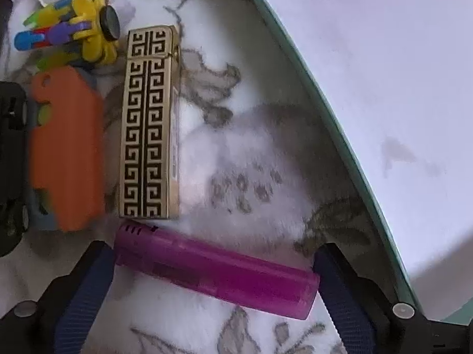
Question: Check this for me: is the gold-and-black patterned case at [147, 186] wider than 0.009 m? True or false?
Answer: true

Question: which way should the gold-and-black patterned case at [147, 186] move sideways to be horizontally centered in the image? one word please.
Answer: right

